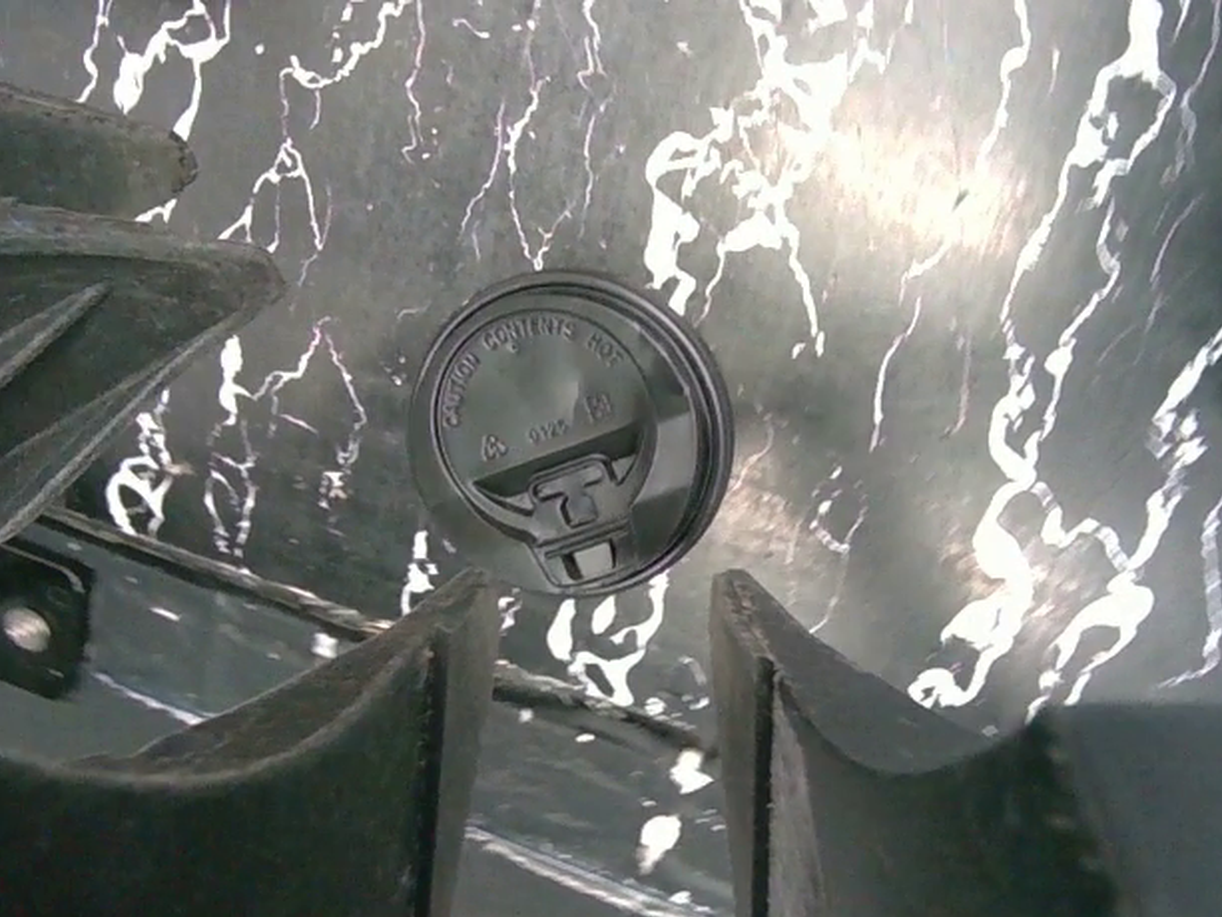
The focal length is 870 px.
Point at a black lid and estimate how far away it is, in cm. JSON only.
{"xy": [569, 427], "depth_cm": 22.4}
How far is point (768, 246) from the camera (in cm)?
30.3
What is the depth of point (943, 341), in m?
0.299
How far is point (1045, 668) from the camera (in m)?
0.317
